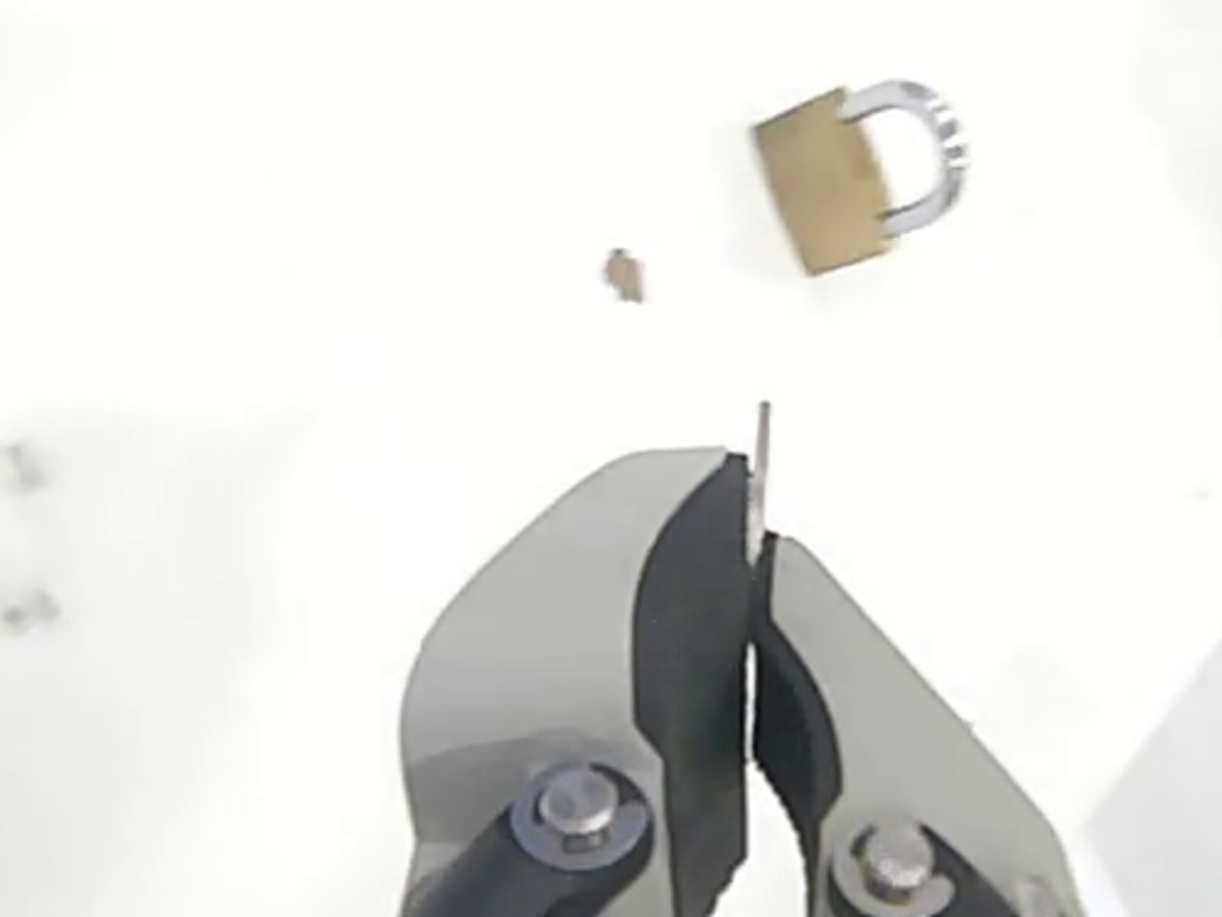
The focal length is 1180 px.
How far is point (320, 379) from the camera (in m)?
0.25
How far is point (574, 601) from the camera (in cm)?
10.4
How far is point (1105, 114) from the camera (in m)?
0.43
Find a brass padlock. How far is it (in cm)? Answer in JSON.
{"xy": [824, 185], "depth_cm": 31.5}
